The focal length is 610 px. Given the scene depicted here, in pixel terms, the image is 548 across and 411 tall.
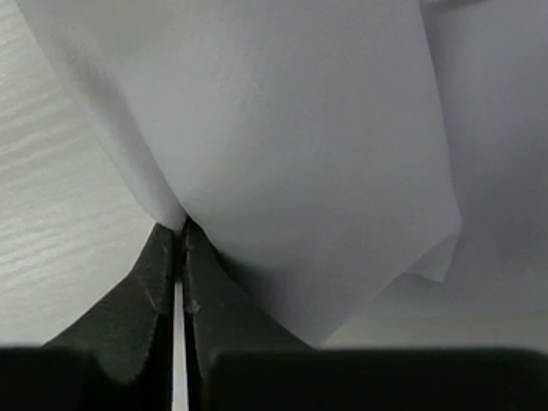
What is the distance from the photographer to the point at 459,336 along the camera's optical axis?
15.3cm

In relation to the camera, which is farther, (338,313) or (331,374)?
(338,313)

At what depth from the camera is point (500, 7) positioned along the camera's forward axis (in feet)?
0.410

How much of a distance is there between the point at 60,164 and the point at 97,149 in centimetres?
1.4

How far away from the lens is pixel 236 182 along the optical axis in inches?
5.48

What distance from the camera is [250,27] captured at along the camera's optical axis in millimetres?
129

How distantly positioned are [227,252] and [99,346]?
0.215 ft

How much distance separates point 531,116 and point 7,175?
0.456ft

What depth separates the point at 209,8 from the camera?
0.425 ft

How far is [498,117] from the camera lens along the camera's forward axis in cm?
13.3

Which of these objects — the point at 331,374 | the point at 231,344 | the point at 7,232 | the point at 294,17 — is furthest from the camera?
the point at 7,232

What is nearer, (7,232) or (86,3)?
(86,3)

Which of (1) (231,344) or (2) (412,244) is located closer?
(1) (231,344)

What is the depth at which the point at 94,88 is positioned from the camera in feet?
0.488

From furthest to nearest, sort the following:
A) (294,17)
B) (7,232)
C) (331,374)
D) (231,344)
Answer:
(7,232) > (294,17) > (231,344) > (331,374)

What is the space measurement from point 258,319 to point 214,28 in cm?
6.8

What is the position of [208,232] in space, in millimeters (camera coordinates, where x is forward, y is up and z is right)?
(142, -6, -15)

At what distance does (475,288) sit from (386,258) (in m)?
0.022

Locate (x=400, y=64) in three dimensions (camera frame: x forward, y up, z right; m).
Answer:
(0.131, 0.030, 0.026)

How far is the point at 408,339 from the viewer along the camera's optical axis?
0.517 feet

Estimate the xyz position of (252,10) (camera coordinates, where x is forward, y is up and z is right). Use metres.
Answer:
(0.127, 0.041, -0.005)

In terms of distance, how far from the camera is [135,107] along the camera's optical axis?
145 mm

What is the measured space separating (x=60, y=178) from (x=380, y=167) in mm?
90
